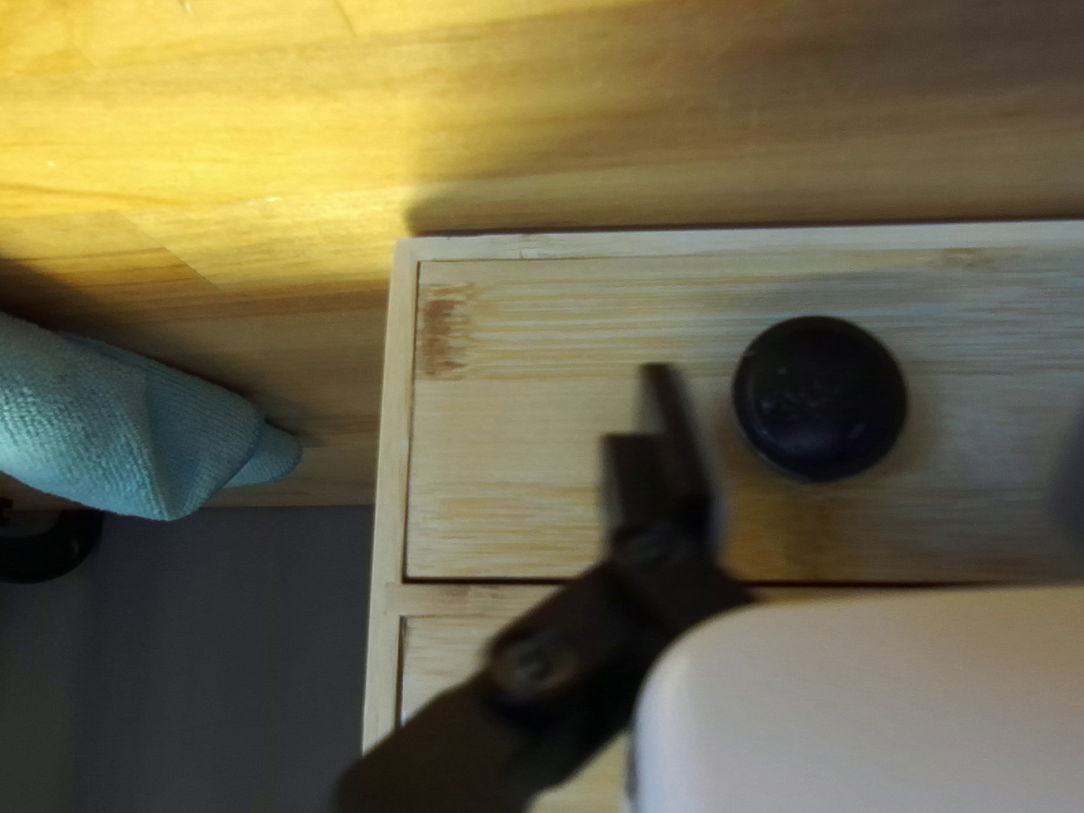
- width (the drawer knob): 0.030 meters
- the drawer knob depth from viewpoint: 0.158 meters
